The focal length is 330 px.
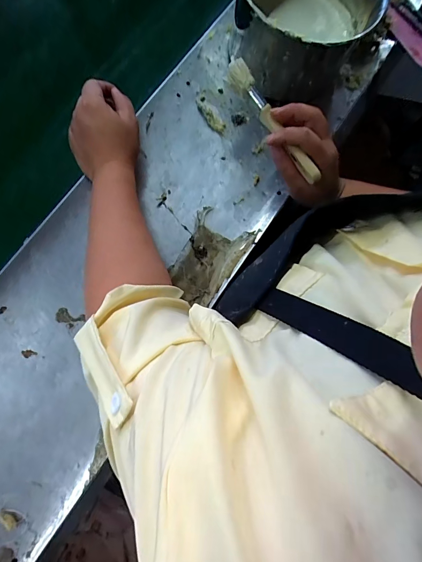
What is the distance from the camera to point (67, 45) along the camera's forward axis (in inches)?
19.68

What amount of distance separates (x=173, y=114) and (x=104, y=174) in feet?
0.527

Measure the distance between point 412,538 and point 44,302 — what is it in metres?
0.399

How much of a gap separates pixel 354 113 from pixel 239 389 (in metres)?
0.461

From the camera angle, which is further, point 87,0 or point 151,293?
point 87,0

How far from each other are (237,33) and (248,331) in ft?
1.498

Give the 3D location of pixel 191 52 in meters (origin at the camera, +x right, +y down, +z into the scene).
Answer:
(-0.027, -0.312, 0.456)

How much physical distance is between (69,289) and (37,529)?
0.266 m

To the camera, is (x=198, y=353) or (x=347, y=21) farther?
(x=347, y=21)

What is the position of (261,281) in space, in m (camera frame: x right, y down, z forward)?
(0.039, 0.000, 0.257)

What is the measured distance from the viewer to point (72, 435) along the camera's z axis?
385 mm

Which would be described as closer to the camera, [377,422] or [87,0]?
[377,422]

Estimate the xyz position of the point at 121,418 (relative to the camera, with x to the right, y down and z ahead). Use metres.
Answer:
(-0.052, 0.080, 0.194)

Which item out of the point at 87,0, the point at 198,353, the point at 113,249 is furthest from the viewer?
the point at 87,0

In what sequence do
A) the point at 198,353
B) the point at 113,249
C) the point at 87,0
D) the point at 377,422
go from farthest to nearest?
the point at 87,0 > the point at 113,249 > the point at 198,353 > the point at 377,422

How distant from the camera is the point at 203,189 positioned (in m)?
0.441

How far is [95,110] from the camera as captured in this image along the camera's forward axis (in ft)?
1.197

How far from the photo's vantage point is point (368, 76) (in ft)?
1.519

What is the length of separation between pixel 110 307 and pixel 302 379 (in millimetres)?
163

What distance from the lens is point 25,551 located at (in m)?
0.360

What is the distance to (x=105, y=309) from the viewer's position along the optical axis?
10.11 inches

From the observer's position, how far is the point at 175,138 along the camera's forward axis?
44.9cm

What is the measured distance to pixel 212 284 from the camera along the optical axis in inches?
16.46
